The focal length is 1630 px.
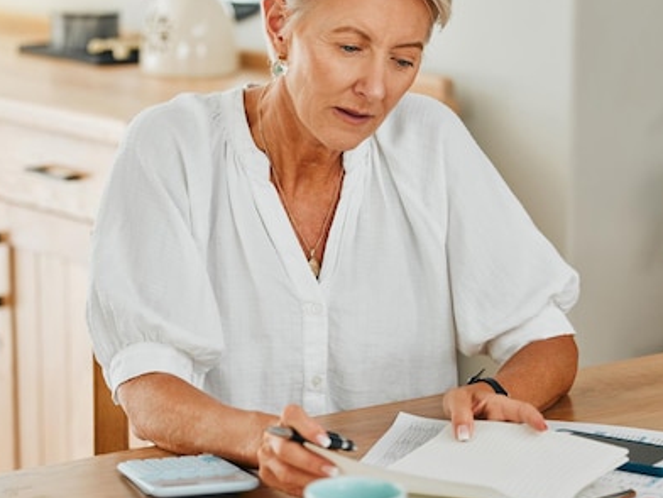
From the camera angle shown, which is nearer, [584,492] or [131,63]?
[584,492]

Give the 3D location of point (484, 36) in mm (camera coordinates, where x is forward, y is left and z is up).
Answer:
(2817, -264, 367)

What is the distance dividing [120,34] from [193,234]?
1975 mm

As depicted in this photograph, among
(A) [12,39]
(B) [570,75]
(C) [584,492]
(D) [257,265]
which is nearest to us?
(C) [584,492]

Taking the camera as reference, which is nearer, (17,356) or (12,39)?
(17,356)

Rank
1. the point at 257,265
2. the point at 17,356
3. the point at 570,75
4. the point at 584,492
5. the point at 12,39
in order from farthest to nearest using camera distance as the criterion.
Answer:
the point at 12,39, the point at 17,356, the point at 570,75, the point at 257,265, the point at 584,492

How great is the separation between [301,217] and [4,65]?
172 centimetres

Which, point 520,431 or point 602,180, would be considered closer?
point 520,431

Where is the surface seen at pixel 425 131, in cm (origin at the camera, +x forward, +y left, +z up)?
(204, -12, 15)

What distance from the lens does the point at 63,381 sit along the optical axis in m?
3.11

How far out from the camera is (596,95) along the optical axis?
270cm

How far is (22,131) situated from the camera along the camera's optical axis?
306 centimetres

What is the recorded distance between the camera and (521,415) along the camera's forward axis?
1654 millimetres

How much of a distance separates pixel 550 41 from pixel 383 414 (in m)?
1.12

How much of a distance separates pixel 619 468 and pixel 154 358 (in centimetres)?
51

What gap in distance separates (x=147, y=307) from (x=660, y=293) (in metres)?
1.36

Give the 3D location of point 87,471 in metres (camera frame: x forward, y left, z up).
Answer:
(1.57, 0.24, -0.21)

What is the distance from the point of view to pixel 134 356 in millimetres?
1752

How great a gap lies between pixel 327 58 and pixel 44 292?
142 centimetres

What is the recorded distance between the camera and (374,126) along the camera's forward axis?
6.18 feet

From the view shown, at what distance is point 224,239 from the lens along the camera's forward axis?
193cm

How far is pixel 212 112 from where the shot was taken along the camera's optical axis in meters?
1.98

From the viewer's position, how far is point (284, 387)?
1953 mm
